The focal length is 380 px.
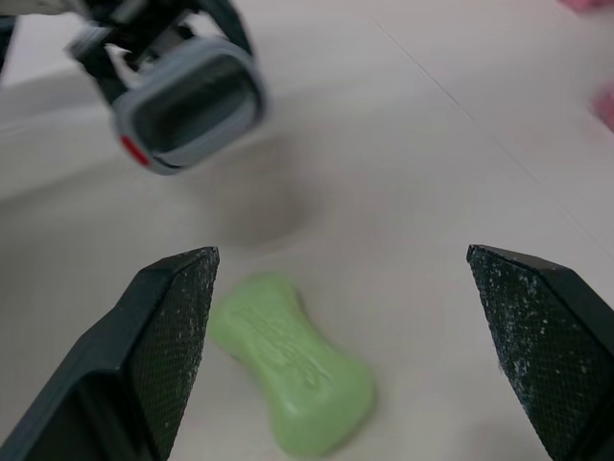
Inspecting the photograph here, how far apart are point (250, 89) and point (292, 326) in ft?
0.368

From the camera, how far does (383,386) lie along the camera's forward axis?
172mm

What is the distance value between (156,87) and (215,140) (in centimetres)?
3.3

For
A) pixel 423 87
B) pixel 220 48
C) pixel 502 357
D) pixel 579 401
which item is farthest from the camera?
pixel 423 87

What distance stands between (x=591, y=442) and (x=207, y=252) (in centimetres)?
8.6

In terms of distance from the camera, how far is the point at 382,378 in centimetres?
17.4

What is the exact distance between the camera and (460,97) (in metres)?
0.317

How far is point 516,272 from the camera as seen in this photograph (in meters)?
0.080

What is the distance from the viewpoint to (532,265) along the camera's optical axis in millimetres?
78

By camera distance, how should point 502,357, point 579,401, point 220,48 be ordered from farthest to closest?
1. point 220,48
2. point 502,357
3. point 579,401

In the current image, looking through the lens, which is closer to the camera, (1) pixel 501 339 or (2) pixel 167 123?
(1) pixel 501 339

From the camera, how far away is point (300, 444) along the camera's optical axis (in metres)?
0.152

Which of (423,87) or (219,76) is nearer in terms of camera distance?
(219,76)

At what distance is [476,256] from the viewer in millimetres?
99

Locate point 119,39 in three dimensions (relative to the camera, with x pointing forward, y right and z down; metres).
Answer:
(0.217, -0.111, -0.112)

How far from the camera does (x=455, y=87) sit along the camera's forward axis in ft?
1.074

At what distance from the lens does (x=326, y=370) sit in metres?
0.168

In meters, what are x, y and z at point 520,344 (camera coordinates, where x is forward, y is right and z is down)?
(0.079, 0.045, 0.024)

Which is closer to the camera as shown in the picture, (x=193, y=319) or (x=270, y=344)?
(x=193, y=319)

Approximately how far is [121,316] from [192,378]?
0.088 ft

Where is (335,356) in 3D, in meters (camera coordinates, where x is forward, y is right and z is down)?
(0.171, 0.012, 0.057)

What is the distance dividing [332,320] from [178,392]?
0.132m

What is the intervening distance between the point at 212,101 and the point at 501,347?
147 millimetres
